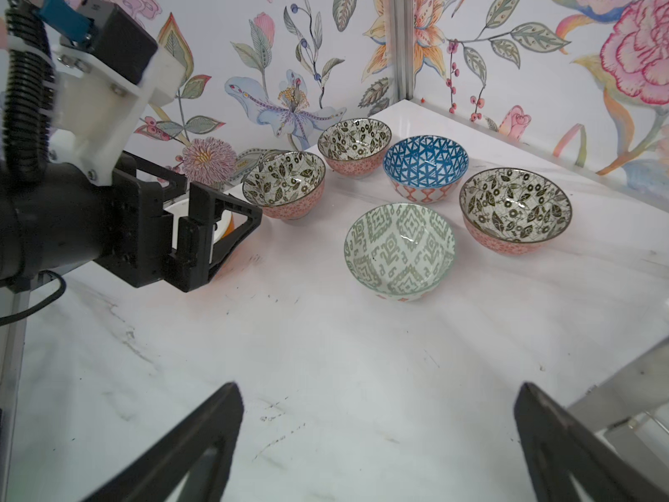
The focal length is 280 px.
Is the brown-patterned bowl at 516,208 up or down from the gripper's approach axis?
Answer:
down
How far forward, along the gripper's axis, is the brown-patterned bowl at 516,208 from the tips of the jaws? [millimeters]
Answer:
278 mm
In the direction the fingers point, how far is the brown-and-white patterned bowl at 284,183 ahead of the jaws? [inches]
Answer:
14.7 in
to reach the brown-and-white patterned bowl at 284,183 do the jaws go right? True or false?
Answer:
false
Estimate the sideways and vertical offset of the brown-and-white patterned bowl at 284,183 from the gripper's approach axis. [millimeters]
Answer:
left 140 mm / down 42 mm
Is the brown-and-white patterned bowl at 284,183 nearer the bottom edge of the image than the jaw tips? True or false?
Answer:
false
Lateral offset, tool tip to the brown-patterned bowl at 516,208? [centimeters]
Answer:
right 18.6 cm
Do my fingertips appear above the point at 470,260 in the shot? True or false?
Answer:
false
